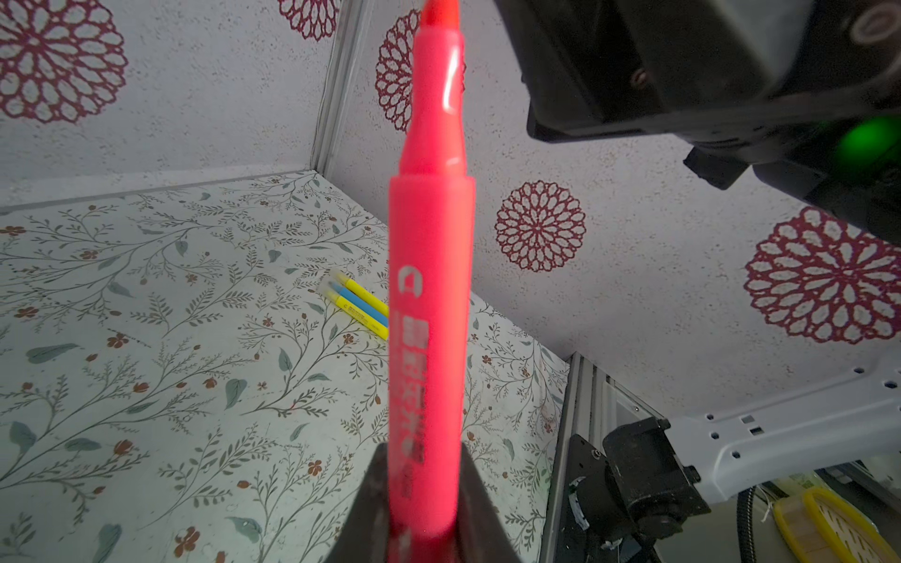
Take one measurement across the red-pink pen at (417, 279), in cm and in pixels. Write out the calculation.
Physical size ~ 1.4 cm
Endpoints: (389, 279), (470, 281)
Size in pixels = sqrt((470 - 389)**2 + (281 - 279)**2) = 81 px
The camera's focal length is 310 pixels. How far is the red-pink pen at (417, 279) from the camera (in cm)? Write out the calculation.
Depth = focal length * physical size / size in pixels = 310 * 1.4 / 81 = 5.4 cm
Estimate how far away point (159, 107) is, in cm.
48.5
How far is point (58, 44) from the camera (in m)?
0.368
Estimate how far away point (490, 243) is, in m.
0.678
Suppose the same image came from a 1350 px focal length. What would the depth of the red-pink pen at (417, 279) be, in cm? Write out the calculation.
Depth = focal length * physical size / size in pixels = 1350 * 1.4 / 81 = 23.3 cm
